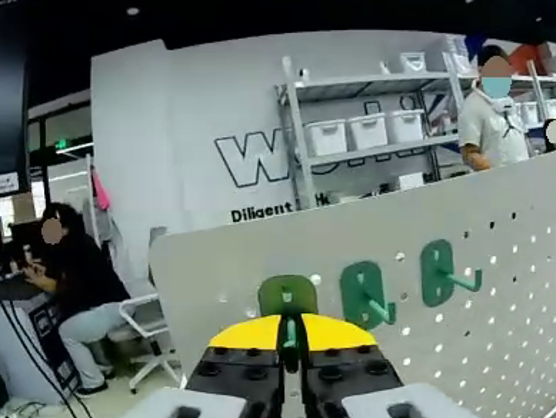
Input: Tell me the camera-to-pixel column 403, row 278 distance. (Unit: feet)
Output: 0.5 ft
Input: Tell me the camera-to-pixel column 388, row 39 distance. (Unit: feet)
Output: 8.8 ft
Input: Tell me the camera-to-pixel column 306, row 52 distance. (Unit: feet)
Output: 8.6 ft
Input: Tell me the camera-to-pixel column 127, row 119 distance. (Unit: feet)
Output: 7.7 ft
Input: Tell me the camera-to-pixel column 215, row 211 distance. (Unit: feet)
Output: 8.5 ft
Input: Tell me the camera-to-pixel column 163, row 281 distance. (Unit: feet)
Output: 0.5 ft
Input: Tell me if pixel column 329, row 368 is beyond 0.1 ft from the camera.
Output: Yes
